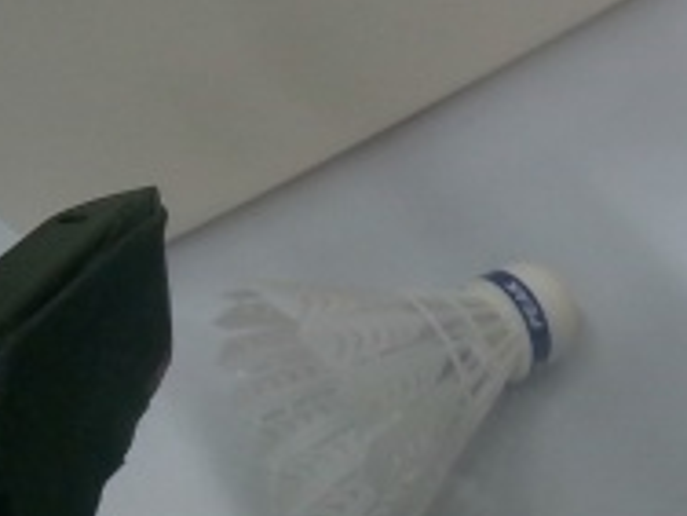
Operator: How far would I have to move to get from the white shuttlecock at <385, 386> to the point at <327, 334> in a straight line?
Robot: 14 mm
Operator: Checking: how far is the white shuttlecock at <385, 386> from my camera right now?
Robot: 148 mm
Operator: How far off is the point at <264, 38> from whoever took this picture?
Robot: 170 mm
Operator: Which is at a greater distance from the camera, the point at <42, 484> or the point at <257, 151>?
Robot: The point at <257, 151>
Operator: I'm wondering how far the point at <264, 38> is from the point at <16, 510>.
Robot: 124 mm
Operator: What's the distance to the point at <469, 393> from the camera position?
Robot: 166 mm
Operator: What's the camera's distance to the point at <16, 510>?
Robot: 66 mm
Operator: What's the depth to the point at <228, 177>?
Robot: 206 mm
